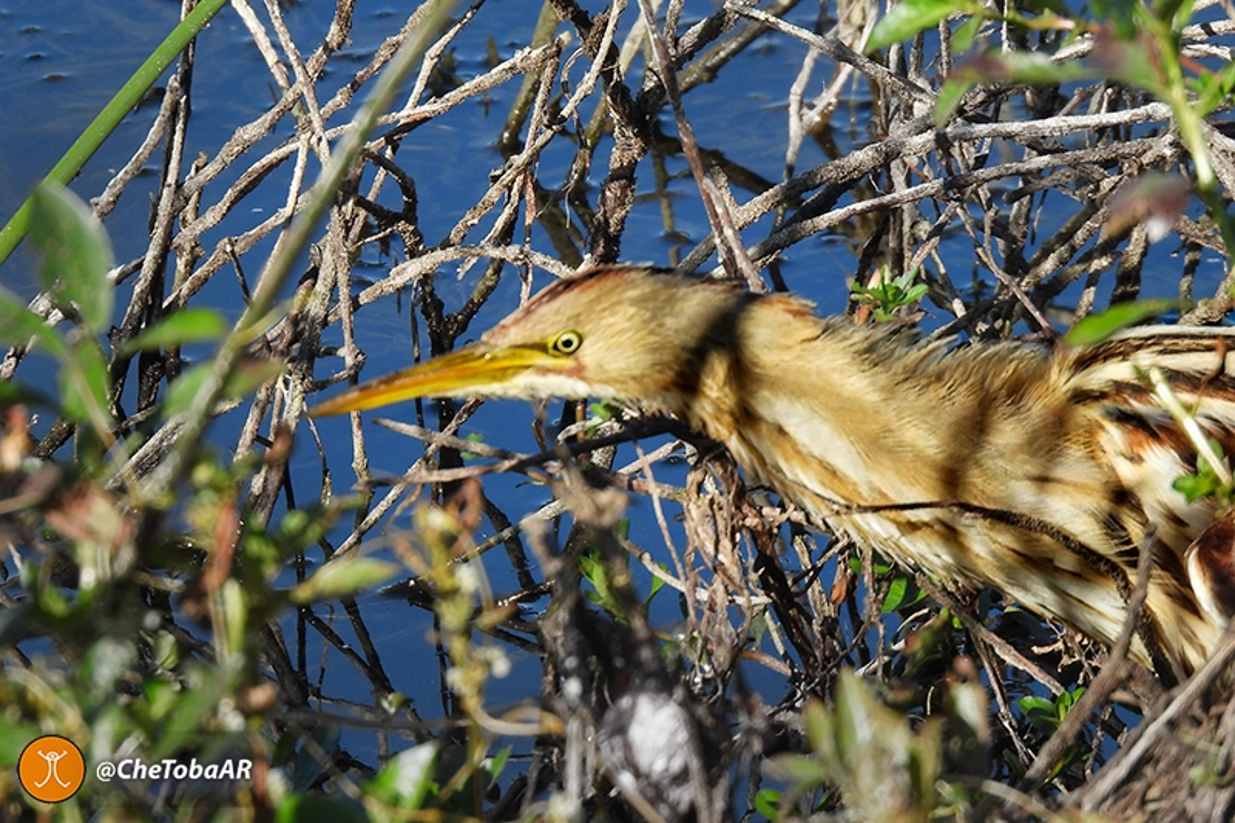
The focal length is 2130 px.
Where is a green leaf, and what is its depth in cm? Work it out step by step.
Pixel: (73, 255)
Opposite edges: (48, 182), (98, 332)
Size in the image = √((98 - 48)² + (332 - 182)²) = 158 px
Actual size ≈ 2.8 cm
Distance = focal length · actual size / size in the image = 2130 · 2.8 / 158 = 37.7 cm
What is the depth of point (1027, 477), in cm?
52.7
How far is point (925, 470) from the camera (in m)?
0.524
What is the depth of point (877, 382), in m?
0.526
